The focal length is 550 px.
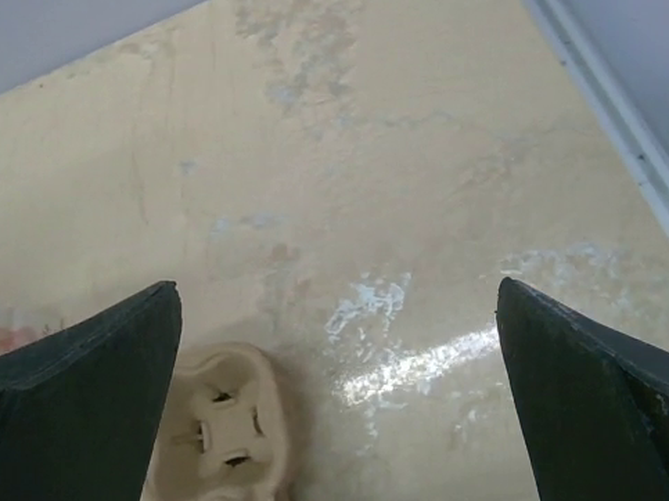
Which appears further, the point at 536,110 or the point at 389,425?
the point at 536,110

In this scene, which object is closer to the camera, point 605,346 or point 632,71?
point 605,346

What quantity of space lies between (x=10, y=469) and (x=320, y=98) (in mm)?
450

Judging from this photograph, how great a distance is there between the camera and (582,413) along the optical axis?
3.80 inches

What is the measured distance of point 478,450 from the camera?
1.255ft

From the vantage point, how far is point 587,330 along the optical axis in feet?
0.342

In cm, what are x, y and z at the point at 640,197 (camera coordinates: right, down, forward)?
(23.3, -4.0, 40.7)

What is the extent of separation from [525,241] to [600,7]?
224 millimetres

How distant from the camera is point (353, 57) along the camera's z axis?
496mm

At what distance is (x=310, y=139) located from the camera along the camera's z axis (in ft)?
1.577

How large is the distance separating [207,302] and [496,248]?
0.238 metres

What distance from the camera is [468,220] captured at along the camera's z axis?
42.9 centimetres

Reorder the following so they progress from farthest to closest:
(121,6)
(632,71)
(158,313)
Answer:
1. (121,6)
2. (632,71)
3. (158,313)

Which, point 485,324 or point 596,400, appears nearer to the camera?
point 596,400

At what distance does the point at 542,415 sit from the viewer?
0.116 m

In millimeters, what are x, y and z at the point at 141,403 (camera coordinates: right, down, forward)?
(-43, 34, 123)

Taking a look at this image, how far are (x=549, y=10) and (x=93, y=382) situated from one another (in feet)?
1.655

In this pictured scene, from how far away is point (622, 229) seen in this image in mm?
403

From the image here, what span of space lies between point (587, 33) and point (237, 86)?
319mm

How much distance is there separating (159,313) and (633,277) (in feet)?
1.203

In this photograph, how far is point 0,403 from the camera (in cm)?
7.3

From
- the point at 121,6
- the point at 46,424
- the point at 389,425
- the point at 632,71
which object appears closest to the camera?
the point at 46,424

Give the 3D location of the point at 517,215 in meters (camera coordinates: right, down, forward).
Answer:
(0.143, -0.028, 0.423)
